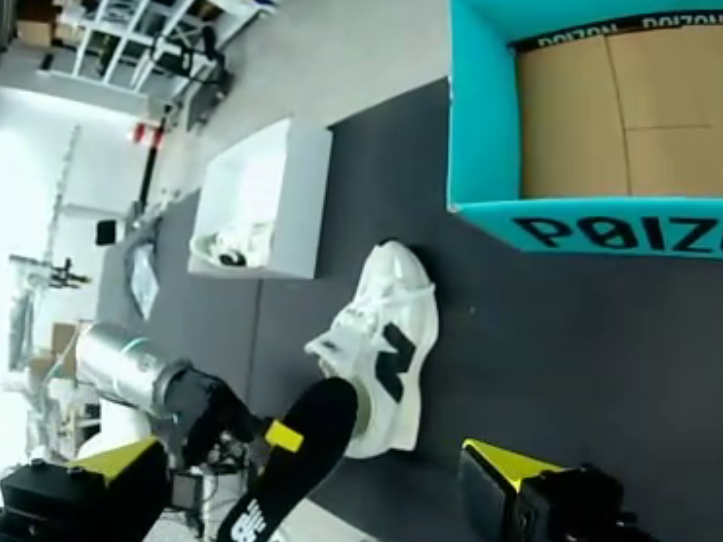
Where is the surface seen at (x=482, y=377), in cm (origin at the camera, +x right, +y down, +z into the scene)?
(14.8, 12.5, 47.3)

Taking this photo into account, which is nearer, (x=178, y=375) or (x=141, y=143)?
(x=178, y=375)

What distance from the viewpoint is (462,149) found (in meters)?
0.379

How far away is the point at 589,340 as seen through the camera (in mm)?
388

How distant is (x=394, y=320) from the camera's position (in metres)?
0.515

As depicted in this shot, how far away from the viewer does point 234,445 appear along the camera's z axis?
2084 millimetres

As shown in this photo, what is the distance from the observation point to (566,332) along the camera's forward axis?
0.408 metres

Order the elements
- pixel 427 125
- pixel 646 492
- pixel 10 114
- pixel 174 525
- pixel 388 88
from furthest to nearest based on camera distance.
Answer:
pixel 10 114, pixel 174 525, pixel 388 88, pixel 427 125, pixel 646 492

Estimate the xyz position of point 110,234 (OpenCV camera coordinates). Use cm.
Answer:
(-208.8, -33.9, 299.6)

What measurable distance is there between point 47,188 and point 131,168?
114.9 centimetres

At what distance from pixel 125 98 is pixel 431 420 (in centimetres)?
562.8

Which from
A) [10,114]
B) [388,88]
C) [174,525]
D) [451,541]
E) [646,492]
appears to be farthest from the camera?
[10,114]

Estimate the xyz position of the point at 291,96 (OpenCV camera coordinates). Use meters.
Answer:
(-0.445, -1.181, 2.579)

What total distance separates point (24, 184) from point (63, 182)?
920mm

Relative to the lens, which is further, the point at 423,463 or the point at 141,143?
the point at 141,143

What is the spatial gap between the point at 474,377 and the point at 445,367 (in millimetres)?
45

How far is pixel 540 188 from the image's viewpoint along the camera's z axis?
0.450m

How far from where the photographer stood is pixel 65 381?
3.542m

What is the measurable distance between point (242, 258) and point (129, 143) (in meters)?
4.944

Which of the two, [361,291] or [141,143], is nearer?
[361,291]

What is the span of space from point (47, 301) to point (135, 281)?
3.297 metres

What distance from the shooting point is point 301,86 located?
2.514m

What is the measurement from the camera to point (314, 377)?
69.1 cm
